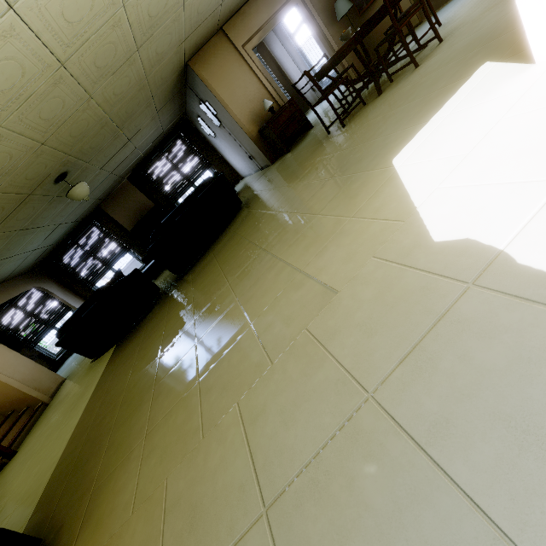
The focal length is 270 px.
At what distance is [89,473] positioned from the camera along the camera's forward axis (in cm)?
201

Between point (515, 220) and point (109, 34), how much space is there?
4.68 meters

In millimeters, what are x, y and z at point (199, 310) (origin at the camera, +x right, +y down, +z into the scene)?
(-775, 390, 2867)

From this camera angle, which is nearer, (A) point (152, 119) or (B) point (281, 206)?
(B) point (281, 206)

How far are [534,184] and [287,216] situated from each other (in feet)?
6.91

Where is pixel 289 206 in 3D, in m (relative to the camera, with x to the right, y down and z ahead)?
(0.19, -0.78, 3.17)

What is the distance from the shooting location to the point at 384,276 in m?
1.23

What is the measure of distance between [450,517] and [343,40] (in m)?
5.24

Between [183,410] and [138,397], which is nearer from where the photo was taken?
[183,410]

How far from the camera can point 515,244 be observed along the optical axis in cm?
90

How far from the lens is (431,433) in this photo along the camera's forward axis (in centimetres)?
71

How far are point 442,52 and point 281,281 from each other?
3330mm

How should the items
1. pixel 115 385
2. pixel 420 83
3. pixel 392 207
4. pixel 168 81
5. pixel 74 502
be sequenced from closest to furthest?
pixel 392 207 → pixel 74 502 → pixel 420 83 → pixel 115 385 → pixel 168 81

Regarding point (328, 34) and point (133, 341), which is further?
point (328, 34)

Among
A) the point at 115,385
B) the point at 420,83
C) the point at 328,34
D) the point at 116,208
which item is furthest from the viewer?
the point at 116,208

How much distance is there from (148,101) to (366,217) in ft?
20.7

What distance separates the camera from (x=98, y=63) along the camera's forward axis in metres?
3.64

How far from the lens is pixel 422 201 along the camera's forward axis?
4.65 ft

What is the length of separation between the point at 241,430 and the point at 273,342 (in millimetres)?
451

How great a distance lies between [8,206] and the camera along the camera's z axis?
183 inches

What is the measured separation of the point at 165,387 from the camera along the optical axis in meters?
2.10

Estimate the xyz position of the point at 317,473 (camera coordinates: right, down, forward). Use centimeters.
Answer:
(14, 62, 84)

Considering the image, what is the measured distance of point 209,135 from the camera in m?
9.23
